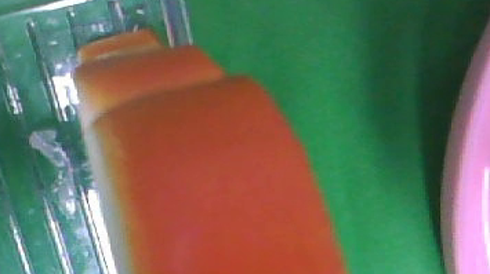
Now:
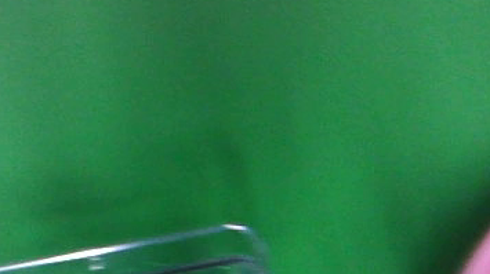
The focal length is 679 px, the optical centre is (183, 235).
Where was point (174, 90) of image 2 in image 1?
out of view
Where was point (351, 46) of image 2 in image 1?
out of view
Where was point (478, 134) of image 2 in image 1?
out of view
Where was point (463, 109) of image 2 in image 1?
out of view
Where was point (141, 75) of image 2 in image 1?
out of view
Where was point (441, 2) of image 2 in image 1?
out of view
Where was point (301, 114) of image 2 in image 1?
out of view
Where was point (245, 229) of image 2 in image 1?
out of view
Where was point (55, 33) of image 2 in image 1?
out of view
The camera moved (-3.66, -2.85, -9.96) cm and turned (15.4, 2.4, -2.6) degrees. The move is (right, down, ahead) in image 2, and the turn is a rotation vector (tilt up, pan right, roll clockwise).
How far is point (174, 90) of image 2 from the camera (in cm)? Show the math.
In image 1: out of view, so can't triangulate
Depth by eye ≈ 28.5 cm
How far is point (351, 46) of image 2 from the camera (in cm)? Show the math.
In image 1: out of view, so can't triangulate
Depth by eye ≈ 28.7 cm
